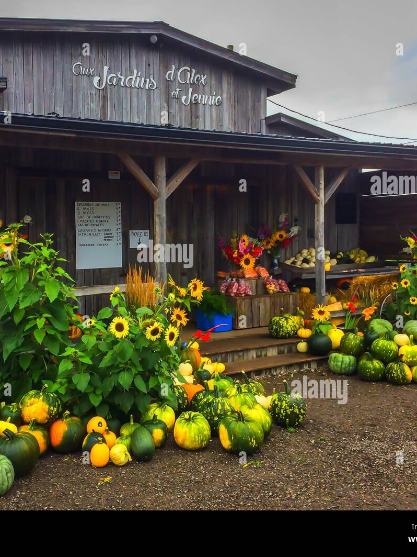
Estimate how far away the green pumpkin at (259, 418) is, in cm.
463.7
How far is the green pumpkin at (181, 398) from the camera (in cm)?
495.3
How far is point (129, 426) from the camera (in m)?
4.41
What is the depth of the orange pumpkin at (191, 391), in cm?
520.7
